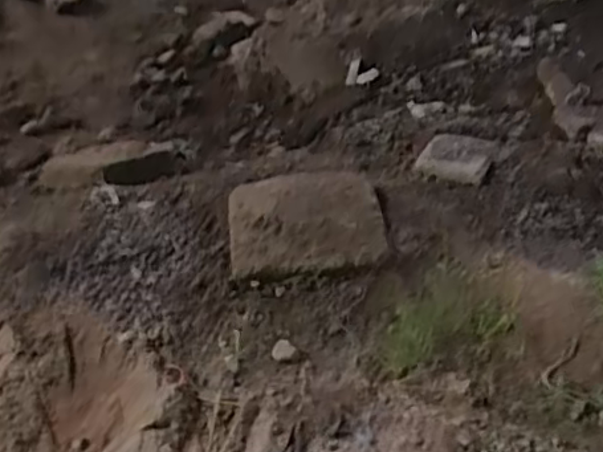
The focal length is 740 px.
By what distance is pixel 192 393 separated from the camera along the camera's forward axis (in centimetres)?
76.3

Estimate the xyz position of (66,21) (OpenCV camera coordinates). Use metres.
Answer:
(-0.726, -0.632, 2.289)

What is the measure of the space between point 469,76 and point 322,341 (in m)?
0.913

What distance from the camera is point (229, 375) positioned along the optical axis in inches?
31.17

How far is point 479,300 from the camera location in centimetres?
86.1

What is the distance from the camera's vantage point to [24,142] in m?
1.808

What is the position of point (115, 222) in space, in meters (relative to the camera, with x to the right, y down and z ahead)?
(-0.270, -0.006, 1.078)

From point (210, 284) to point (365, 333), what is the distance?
0.198 m

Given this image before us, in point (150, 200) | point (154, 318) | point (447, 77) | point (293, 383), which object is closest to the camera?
point (293, 383)

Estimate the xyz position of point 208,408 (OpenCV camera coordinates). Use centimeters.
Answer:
(-9.4, 18.6, 75.3)

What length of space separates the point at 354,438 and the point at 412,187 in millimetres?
445

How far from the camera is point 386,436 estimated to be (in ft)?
2.358

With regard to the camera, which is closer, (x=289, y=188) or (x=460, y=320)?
(x=460, y=320)

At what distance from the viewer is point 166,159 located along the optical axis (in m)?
1.528

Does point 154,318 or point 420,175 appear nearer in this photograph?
point 154,318

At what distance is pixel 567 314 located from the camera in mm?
839

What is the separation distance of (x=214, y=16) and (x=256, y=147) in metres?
1.034

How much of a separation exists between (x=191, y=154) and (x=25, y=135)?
42.5 centimetres

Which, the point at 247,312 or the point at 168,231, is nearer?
the point at 247,312

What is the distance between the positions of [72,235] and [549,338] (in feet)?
2.070

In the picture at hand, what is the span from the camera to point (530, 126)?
130.6 cm

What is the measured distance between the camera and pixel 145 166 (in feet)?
4.728

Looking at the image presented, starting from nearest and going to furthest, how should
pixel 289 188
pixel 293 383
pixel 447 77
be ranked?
1. pixel 293 383
2. pixel 289 188
3. pixel 447 77
